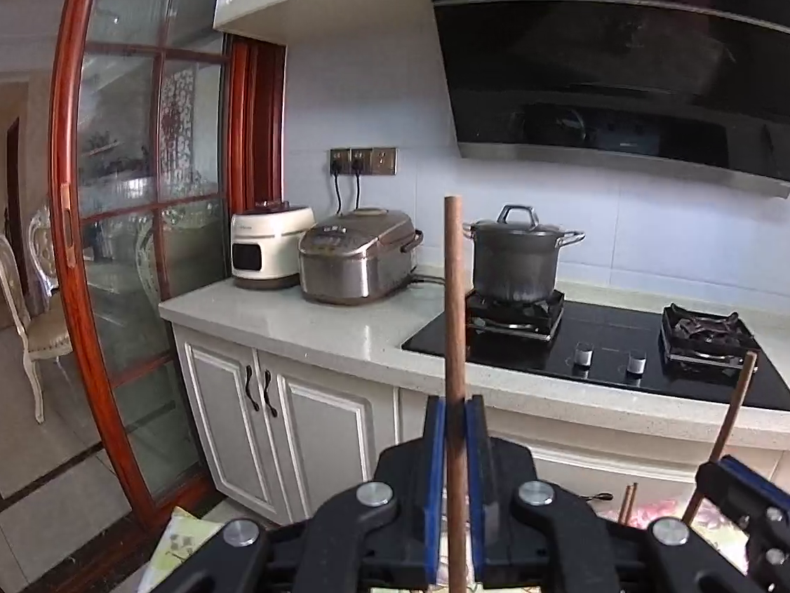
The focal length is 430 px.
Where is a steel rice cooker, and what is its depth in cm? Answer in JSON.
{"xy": [358, 257], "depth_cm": 103.3}
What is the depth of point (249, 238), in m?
1.124
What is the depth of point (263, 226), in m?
1.122
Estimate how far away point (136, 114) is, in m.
0.967
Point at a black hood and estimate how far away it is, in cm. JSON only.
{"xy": [626, 67], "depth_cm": 81.0}
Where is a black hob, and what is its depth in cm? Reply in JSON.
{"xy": [605, 349], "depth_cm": 86.3}
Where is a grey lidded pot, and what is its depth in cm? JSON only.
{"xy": [516, 262], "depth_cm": 89.4}
